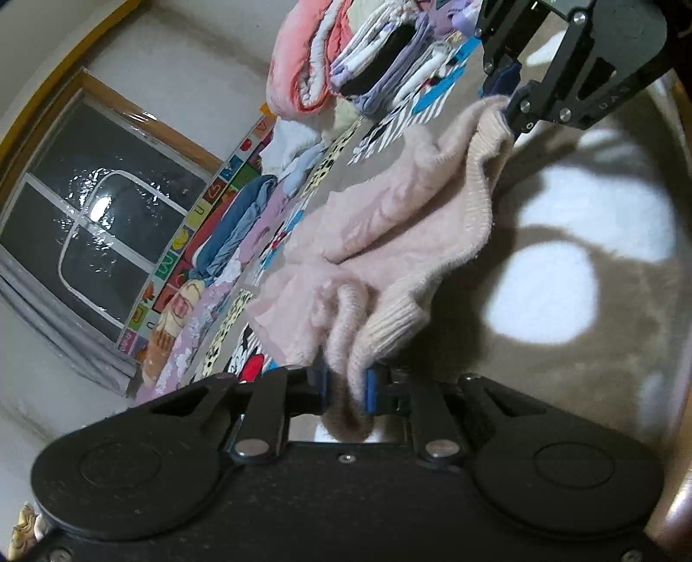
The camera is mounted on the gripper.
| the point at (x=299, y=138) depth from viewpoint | 5 ft |
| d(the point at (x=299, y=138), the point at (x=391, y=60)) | 3 ft |
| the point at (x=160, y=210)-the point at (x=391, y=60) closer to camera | the point at (x=391, y=60) |
